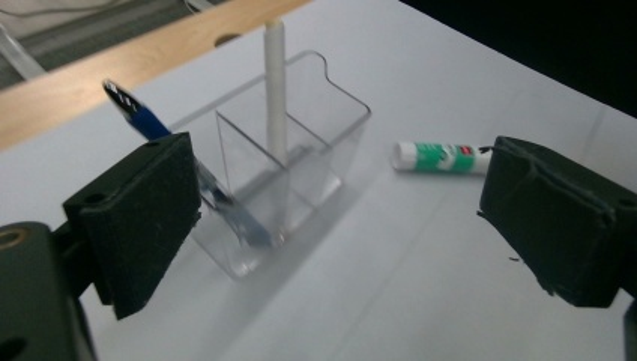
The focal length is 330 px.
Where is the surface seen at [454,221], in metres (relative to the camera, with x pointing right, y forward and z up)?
(0.119, 0.281, -0.036)

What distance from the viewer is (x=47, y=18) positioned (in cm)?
133.9

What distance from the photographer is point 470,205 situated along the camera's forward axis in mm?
293

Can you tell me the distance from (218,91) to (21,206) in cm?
18.8

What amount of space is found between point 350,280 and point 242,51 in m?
0.28

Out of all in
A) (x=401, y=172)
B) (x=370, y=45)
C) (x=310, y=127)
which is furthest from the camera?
(x=370, y=45)

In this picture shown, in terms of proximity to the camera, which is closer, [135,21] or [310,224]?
[310,224]

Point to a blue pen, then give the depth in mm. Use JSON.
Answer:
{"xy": [141, 119], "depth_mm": 148}

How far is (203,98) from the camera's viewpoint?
324 millimetres

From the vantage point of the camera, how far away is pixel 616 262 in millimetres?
60

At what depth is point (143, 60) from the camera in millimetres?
372

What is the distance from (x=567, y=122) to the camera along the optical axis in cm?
38.3

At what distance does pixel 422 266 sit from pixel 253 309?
0.432ft

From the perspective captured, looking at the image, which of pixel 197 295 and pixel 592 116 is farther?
pixel 592 116

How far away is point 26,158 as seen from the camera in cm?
26.2

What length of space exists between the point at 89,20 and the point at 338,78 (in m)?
1.52

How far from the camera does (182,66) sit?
347 millimetres

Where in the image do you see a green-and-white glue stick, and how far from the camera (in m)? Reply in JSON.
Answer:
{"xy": [440, 158], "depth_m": 0.291}

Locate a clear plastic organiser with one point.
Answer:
[290,161]

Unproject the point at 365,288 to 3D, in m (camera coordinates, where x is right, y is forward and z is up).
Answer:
(0.036, 0.238, -0.079)

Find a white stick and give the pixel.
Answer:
[275,91]
